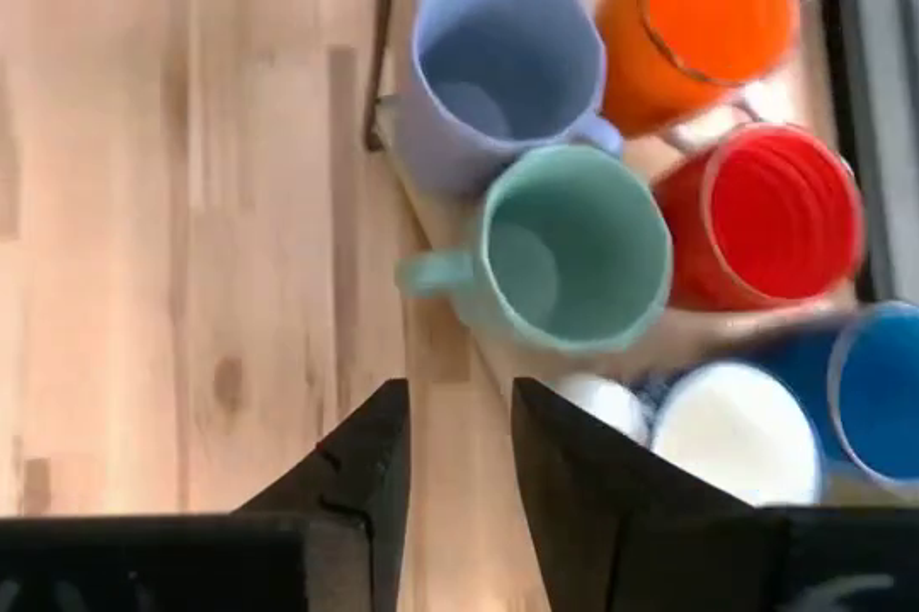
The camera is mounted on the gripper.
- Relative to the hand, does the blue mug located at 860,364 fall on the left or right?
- Right, as far as I can tell.
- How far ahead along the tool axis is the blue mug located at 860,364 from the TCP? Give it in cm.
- 15.6 cm along the approach axis.
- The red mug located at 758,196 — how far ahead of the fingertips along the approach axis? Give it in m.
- Looks like 0.182 m.
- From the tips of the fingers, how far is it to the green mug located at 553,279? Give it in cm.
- Close to 19.8 cm.
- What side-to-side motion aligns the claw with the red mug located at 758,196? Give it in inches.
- About 6.4 in right.
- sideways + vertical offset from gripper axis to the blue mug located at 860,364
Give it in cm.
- Go 21.7 cm right and 6.9 cm down.
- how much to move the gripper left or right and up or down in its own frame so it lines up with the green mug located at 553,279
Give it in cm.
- Go 6.4 cm right and 3.3 cm down.
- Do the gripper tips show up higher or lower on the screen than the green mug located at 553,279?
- The gripper tips are lower in the camera image.
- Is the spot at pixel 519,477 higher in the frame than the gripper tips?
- No.
